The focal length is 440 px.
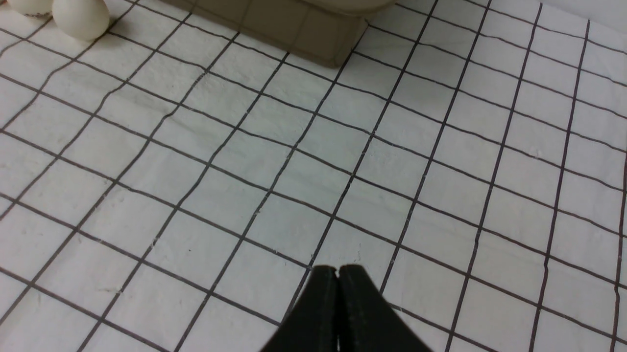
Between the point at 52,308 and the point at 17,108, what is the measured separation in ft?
0.521

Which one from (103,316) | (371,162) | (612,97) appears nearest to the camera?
(103,316)

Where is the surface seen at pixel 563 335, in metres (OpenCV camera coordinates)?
(0.150, 0.095, 0.279)

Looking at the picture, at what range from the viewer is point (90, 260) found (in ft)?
0.896

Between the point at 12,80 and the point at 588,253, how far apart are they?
0.439 meters

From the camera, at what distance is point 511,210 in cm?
32.2

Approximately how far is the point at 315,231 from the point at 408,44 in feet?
0.676

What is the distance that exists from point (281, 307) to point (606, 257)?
0.746 ft

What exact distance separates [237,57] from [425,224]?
206mm

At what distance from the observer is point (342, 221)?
0.998 ft

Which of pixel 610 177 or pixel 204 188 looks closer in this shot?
pixel 204 188

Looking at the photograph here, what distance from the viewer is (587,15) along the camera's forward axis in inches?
17.27

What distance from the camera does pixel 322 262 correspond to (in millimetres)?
288

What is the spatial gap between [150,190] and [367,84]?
0.190 metres

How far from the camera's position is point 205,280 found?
0.898ft

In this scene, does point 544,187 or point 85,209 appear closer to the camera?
point 85,209

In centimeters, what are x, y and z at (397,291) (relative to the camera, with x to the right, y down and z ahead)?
(4.8, 6.9, 28.3)

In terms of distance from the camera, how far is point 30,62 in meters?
0.347

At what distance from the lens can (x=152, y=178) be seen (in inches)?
12.05

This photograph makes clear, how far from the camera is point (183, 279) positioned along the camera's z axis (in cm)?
27.3

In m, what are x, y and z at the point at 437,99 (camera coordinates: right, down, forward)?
(0.096, -0.070, 0.371)

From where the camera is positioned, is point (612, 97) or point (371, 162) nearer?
point (371, 162)

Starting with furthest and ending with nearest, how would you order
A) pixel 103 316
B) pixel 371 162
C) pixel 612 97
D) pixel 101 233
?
pixel 612 97 > pixel 371 162 > pixel 101 233 > pixel 103 316
